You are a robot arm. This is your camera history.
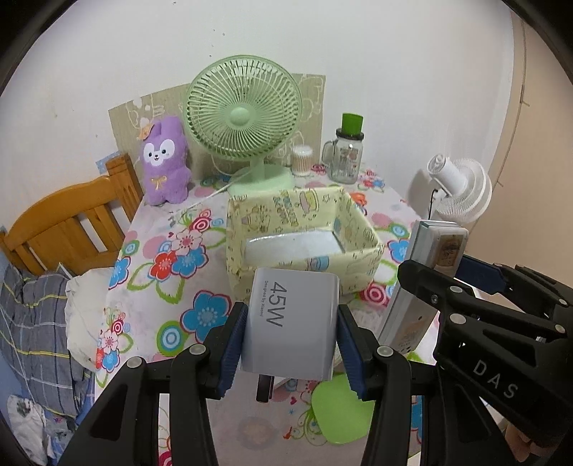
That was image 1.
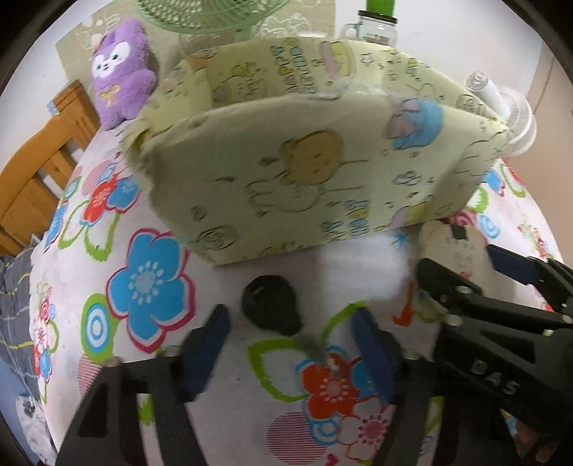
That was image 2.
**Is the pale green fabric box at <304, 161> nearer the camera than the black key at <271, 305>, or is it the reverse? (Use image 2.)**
the pale green fabric box

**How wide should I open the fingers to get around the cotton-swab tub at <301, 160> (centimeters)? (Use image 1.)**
approximately 6.0 cm

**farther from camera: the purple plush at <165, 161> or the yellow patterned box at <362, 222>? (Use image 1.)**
the purple plush

